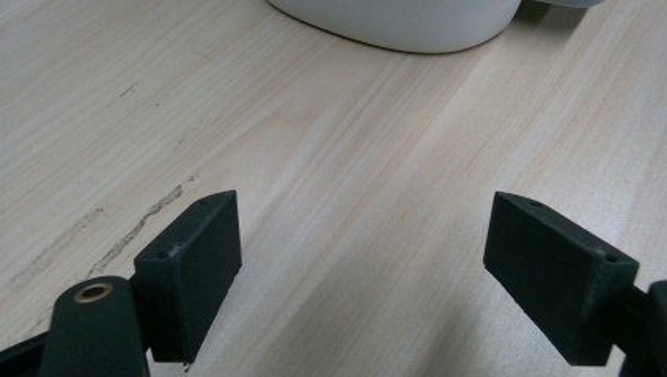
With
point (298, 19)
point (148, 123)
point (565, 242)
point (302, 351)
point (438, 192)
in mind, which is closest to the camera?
point (565, 242)

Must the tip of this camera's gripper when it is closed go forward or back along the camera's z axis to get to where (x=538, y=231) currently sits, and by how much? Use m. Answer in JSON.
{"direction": "back", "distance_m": 0.038}

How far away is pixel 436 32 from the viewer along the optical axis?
6.53 inches

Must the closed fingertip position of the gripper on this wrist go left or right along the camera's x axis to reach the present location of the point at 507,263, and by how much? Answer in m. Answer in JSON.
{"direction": "right", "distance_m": 0.035}

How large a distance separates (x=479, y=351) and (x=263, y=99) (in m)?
0.147

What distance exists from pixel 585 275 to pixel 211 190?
5.41 inches

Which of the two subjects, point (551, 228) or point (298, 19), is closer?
point (551, 228)

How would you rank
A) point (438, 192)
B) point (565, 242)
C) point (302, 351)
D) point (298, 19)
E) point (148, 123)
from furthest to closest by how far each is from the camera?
point (298, 19), point (148, 123), point (438, 192), point (302, 351), point (565, 242)

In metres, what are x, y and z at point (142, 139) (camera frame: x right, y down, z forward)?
(-0.098, -0.026, 0.175)

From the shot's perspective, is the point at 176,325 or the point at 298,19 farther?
the point at 298,19

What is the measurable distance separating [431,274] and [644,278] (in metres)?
0.067

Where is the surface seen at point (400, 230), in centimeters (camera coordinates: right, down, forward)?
(2.6, 1.6, 13.4)

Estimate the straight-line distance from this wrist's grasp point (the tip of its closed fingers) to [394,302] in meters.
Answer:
0.036

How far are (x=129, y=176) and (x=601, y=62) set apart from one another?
9.32 inches

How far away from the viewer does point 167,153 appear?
168 mm

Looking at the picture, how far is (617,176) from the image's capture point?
0.135 meters

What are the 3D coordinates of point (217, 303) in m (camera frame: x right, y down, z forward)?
(-0.029, 0.029, 0.086)

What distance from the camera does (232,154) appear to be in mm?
163

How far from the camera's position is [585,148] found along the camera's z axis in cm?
14.3

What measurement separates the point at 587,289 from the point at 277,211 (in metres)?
0.108

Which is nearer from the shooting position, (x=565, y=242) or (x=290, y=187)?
(x=565, y=242)

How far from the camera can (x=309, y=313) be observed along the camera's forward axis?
122mm

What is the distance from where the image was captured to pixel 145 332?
0.227 feet

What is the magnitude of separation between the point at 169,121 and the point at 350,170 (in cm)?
10.2

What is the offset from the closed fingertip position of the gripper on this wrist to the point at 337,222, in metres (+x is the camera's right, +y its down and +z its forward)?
(-0.008, 0.006, 0.025)

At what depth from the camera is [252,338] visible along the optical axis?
4.73 inches

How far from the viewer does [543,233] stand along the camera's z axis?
0.243 ft
